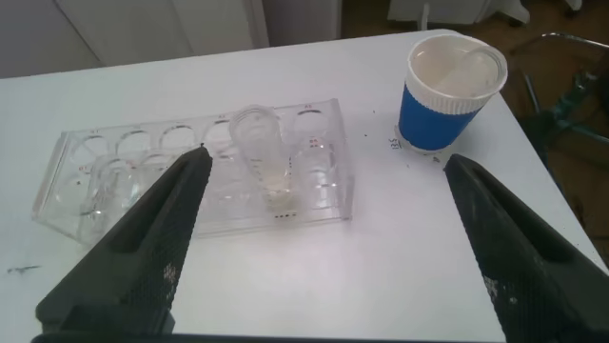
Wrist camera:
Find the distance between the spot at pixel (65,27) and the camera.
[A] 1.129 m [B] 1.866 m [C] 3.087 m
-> A
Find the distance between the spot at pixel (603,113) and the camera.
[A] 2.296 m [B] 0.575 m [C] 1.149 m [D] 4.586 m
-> C
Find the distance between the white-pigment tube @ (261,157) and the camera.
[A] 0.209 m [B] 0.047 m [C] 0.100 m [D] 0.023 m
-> A
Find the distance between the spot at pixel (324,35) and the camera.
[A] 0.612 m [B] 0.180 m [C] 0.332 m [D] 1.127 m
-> D
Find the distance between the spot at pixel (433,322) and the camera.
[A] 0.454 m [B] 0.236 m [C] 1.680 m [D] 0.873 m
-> B
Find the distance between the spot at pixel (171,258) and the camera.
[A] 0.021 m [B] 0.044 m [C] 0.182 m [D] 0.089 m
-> D
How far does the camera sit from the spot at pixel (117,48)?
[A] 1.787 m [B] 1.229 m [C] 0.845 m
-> B
